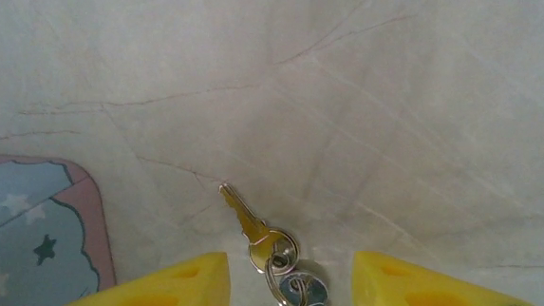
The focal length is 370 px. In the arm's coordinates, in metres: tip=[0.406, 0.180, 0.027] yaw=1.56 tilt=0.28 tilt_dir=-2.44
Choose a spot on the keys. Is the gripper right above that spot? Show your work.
Keys: at (269, 249)
Going straight down, the gripper lands at: (296, 247)
Offset right in the picture ≈ -0.007 m
Offset up in the picture ≈ -0.001 m
Picture right, in the arm's axes = (cos(yaw), sin(yaw)) = (cos(1.56), sin(1.56)) = (0.011, 1.000)
Picture up, in the arm's axes = (-sin(yaw), cos(yaw)) = (-1.000, 0.011)
Move = offset right × picture right + offset up × picture up = -0.007 × (0.011, 1.000) + (-0.001) × (-1.000, 0.011) = (0.001, -0.007) m
Goal = tip + move = (0.406, 0.180) + (0.001, -0.007) = (0.407, 0.173) m
Distance to move = √(0.001² + (-0.007)²) = 0.007 m
Lined up (within 0.02 m)? 0.007 < 0.02, so yes
